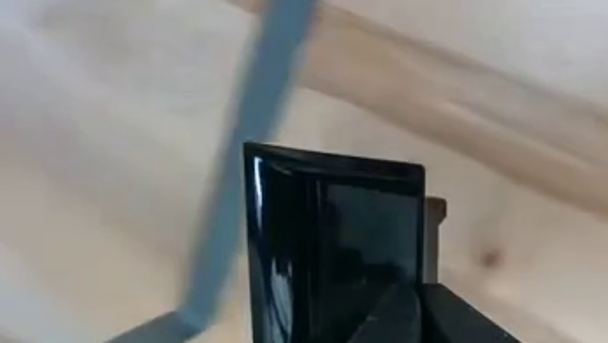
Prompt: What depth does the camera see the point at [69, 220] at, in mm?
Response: 243

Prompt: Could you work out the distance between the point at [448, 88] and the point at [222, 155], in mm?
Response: 81

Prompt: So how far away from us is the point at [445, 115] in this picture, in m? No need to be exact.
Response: 0.15

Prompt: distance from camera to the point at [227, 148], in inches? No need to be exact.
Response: 8

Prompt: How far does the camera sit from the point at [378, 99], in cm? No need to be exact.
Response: 16

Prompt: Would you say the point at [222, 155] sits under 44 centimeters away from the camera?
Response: yep

